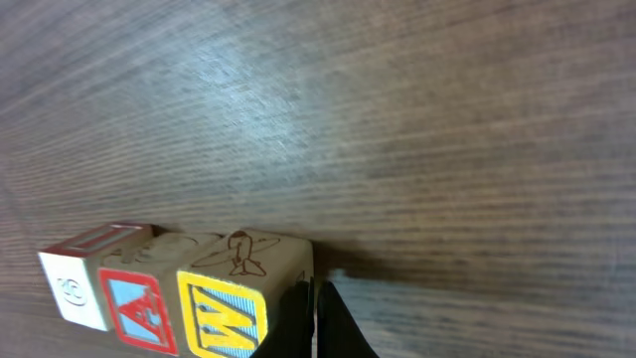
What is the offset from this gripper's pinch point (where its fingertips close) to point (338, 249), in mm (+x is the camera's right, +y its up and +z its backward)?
(8, 12, -8)

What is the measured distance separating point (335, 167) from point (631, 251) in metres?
0.07

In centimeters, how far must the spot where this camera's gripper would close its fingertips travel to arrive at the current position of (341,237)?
1.9

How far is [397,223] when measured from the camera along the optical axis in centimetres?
9.2

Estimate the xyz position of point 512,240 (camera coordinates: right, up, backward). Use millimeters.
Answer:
(50, -16, -81)

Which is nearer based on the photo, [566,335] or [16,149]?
[566,335]

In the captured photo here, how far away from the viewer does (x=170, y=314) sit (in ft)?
0.33

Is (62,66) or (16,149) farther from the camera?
(16,149)

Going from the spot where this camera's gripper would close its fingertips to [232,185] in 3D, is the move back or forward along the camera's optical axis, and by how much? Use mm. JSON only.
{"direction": "forward", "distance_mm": 18}

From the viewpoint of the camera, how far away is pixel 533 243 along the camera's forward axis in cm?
8.0

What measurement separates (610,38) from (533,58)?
13 millimetres

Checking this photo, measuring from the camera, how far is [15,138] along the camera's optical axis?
6.41 inches

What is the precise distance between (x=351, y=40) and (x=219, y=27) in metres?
0.04

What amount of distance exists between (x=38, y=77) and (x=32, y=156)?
44 mm

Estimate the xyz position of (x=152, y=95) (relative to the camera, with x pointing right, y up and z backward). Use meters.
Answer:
(-0.059, 0.030, -0.117)

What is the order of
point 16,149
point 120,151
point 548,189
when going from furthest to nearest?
point 16,149
point 120,151
point 548,189

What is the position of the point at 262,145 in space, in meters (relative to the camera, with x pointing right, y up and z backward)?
(-0.017, 0.010, -0.104)

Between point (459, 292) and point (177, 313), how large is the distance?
8.6 cm

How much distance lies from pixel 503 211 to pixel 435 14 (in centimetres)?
5.1

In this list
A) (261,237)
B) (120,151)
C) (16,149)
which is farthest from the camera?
(16,149)

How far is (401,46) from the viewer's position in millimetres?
80

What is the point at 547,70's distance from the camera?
70 mm

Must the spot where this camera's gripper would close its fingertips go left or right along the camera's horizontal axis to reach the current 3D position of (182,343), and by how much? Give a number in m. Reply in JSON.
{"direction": "left", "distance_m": 0.043}

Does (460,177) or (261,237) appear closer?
(460,177)

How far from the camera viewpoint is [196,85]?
0.11 meters

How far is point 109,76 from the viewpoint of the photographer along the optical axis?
0.12 m

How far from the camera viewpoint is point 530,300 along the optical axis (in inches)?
3.29
